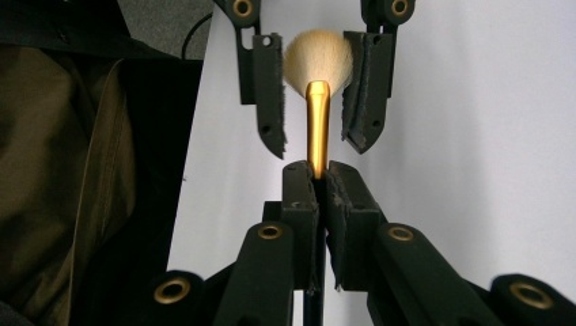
the spot at pixel (190, 216) compared to the spot at pixel (33, 35), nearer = spot at pixel (190, 216)
the spot at pixel (18, 242) z distance from camera (inches) = 9.4
camera-to-spot at pixel (541, 27) distance (inches) = 10.0
estimated depth of the spot at pixel (250, 148) (inches) = 8.6
depth reading for the spot at pixel (527, 124) (inches) = 8.8
real distance the spot at pixel (250, 148) to the spot at pixel (527, 124) (inches) = 8.3
the spot at pixel (69, 185) distance from viewpoint (inches) = 10.7
